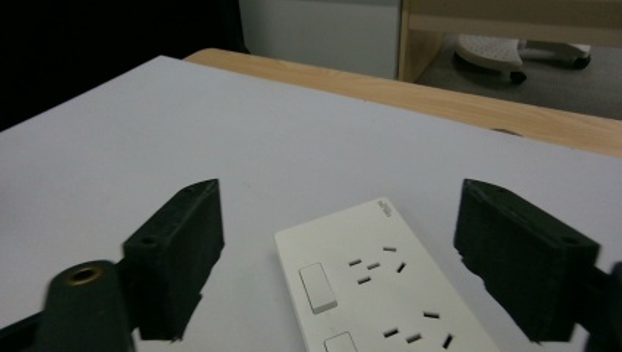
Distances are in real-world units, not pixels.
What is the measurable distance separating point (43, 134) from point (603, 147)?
0.63m

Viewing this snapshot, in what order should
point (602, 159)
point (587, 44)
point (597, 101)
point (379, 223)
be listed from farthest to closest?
point (597, 101), point (587, 44), point (602, 159), point (379, 223)

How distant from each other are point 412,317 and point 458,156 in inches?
6.73

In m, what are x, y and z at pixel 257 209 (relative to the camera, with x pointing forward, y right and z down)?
(0.265, -0.044, 0.028)

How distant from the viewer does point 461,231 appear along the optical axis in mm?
96

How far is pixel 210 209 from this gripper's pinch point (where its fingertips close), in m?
0.04

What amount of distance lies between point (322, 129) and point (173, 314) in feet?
0.94

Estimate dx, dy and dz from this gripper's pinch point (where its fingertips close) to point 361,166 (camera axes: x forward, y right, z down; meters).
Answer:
(0.177, 0.037, -0.015)

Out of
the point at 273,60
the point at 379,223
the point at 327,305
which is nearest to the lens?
the point at 327,305

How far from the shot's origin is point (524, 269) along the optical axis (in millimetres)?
73

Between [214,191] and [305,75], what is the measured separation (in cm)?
42.2

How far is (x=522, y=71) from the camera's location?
5.215ft

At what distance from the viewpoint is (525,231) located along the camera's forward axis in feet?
0.24

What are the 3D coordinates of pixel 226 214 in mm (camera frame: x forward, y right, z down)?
(264, -69, 32)

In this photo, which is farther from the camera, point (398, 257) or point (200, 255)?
point (398, 257)

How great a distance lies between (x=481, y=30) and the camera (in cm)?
121.0

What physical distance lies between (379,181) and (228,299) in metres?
0.15

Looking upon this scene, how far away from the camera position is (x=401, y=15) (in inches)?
51.10

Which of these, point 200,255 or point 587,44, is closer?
point 200,255

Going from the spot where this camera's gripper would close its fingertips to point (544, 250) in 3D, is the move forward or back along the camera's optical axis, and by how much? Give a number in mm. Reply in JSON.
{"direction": "back", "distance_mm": 45}

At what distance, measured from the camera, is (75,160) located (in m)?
0.35

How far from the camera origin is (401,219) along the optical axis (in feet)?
0.69

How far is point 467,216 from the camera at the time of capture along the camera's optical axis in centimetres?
9.3

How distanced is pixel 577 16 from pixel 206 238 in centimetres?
142.2

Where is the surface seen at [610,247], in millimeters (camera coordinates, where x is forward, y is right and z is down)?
(204, 193, 46)

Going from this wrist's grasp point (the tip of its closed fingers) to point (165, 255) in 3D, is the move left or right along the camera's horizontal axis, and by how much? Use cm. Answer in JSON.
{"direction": "left", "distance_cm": 3.9}

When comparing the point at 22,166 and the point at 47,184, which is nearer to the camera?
the point at 47,184
